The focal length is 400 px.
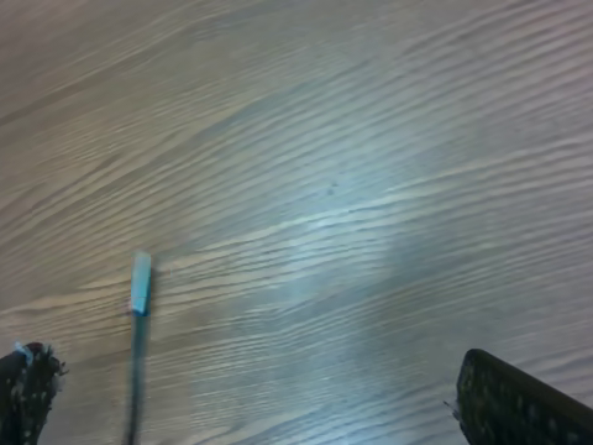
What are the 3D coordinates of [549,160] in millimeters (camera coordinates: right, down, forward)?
(205, -51, 341)

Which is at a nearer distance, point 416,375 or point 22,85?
point 416,375

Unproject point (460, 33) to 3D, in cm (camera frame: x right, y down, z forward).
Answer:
(14.2, -16.5, 35.9)

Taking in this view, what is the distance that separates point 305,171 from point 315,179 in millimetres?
12

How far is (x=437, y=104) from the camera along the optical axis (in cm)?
35.7

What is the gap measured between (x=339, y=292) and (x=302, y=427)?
0.402 feet

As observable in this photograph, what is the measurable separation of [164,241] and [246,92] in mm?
166

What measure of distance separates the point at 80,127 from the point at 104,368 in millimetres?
251

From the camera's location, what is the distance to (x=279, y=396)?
1.173 feet

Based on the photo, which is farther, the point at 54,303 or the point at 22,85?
the point at 22,85

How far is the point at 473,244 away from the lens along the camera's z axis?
0.344 meters

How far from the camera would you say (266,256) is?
14.52 inches

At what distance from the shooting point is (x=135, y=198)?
39.3cm

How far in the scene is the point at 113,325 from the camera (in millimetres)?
386

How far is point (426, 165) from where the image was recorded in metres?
0.355

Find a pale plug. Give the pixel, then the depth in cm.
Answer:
(138, 283), 38.5 cm

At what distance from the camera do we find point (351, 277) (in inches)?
14.03

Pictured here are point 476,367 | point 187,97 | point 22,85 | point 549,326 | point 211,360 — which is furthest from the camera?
point 22,85
